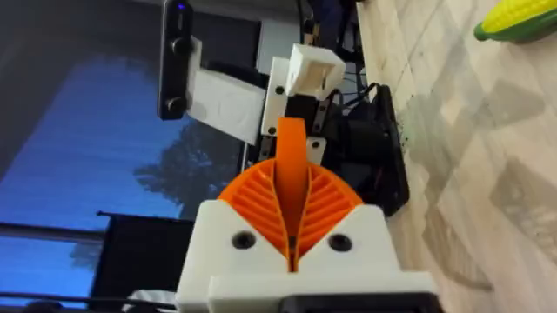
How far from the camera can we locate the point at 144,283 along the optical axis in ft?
5.282

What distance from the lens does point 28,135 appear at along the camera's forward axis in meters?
2.250

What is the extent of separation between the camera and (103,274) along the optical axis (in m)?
1.607

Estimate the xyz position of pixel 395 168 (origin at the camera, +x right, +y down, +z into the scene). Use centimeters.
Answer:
(15.2, 2.2, 42.7)

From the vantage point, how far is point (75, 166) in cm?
221.4

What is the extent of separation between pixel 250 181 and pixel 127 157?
2375 mm

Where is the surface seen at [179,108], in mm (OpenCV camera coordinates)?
(-112, -48, 349)

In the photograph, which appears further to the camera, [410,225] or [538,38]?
[410,225]

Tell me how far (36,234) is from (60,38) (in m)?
1.541

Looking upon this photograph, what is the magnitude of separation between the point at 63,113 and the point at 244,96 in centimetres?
256.6

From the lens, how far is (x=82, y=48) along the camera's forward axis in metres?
2.550

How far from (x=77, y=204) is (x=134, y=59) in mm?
1215

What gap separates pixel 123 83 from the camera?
2.497 metres

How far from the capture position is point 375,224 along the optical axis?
0.152 metres

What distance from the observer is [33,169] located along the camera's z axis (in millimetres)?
2174

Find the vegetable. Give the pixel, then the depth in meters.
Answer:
(522,20), 0.228 meters

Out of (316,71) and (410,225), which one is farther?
(410,225)

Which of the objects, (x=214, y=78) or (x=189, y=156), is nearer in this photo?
(x=214, y=78)
